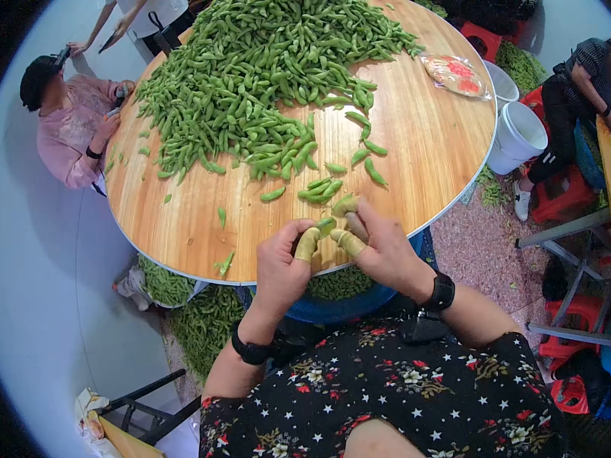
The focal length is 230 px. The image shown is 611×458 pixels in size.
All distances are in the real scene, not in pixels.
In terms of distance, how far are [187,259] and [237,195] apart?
143mm

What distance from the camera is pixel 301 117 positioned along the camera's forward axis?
39.2 centimetres

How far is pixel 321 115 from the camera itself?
0.39 meters

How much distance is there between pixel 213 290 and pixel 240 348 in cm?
79.4

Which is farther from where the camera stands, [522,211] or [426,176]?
[522,211]

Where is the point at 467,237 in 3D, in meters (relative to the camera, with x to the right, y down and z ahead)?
(0.820, 0.042, 0.982)

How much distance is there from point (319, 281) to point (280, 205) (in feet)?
0.90

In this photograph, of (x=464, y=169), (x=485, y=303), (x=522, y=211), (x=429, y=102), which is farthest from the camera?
(x=522, y=211)

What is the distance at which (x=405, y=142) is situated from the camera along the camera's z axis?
13.80 inches

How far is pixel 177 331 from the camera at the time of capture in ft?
3.67

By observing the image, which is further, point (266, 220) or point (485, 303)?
point (266, 220)

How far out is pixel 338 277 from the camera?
0.55m

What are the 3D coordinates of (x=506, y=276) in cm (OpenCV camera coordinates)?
(105.7, 25.6, 88.3)

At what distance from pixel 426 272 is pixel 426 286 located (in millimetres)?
17

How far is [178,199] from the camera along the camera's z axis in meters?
0.40

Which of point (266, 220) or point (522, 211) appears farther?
point (522, 211)

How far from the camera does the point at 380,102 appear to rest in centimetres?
37.7

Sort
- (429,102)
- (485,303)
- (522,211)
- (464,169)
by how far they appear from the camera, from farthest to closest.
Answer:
(522,211) → (429,102) → (464,169) → (485,303)

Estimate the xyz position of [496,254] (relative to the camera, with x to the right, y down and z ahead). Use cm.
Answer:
(100.0, 13.5, 92.5)

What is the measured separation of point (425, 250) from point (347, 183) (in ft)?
0.97

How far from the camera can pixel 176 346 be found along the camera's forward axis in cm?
112.6

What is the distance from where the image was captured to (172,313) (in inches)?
43.29

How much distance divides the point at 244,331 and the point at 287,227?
14.4cm
